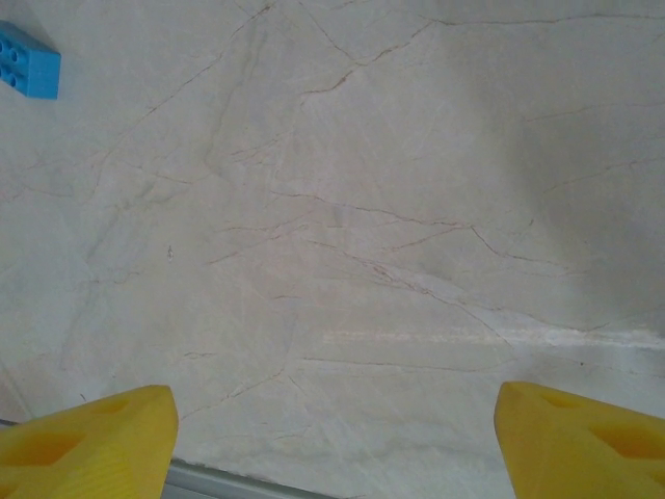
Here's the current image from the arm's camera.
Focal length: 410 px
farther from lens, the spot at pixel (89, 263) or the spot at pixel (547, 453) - The spot at pixel (89, 263).
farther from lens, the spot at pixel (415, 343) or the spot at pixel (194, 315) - The spot at pixel (194, 315).
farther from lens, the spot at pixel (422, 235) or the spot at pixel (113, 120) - The spot at pixel (113, 120).
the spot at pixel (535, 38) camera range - 15.1 cm.
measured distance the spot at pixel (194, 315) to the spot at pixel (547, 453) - 23.8 cm.
